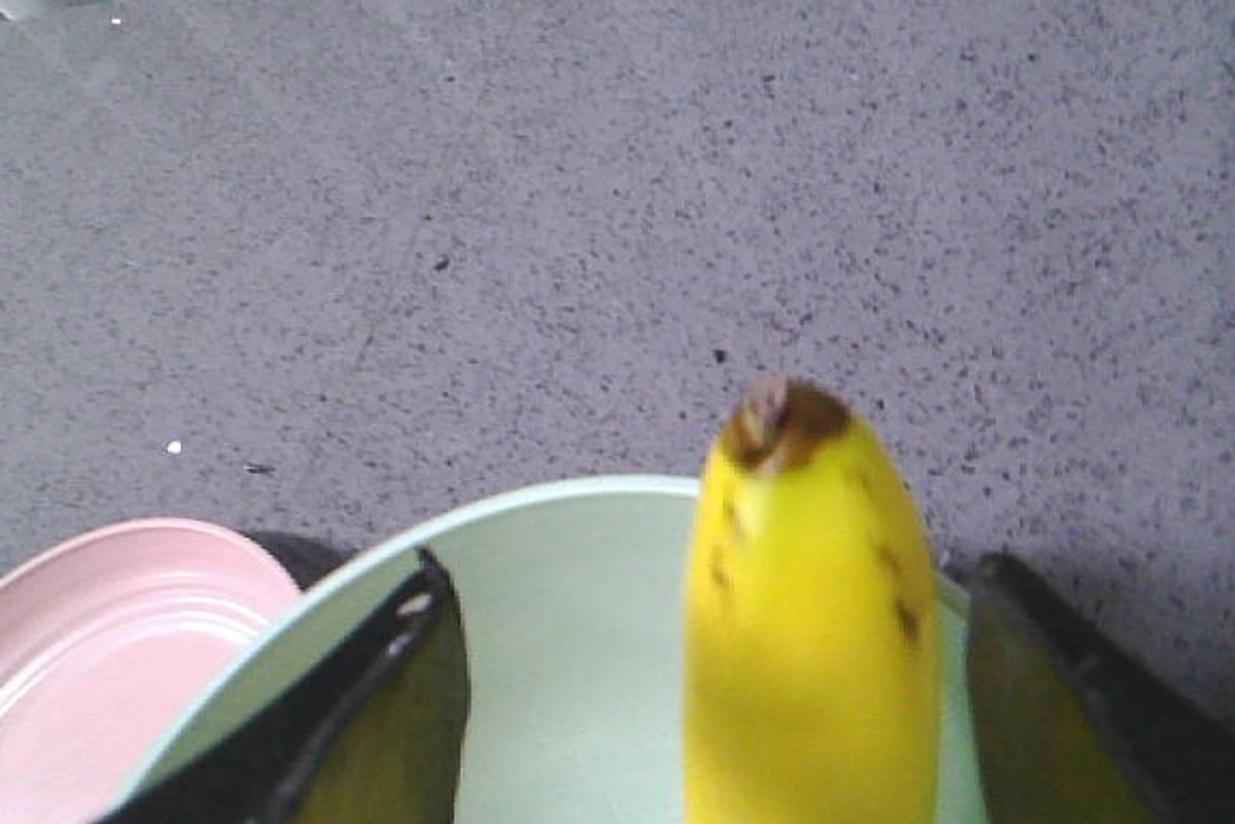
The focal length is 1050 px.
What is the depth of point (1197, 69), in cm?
31.6
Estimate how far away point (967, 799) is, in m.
0.17
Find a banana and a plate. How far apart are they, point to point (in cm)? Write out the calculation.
Banana: at (810, 592), depth ≈ 11.1 cm
Plate: at (132, 614), depth ≈ 33.6 cm
Difference in the image plane ≈ 19.9 cm
Depth difference = 33.6 - 11.1 = 22.5 cm
Distance = sqrt(difference in the image plane^2 + depth difference^2) = sqrt(19.9^2 + 22.5^2) = 30.0 cm
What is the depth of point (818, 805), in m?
0.12
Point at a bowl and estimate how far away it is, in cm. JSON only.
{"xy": [566, 571], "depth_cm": 20.1}
